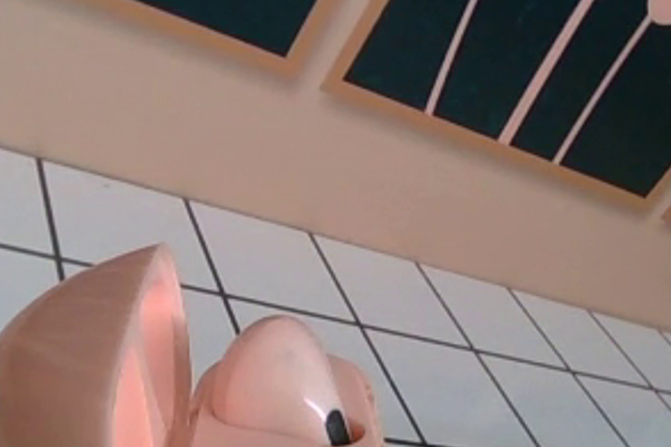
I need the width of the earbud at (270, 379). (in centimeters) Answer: 1.2
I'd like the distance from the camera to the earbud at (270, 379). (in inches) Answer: 3.6
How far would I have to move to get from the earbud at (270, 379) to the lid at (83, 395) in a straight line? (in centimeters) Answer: 2.6
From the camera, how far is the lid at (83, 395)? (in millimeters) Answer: 71
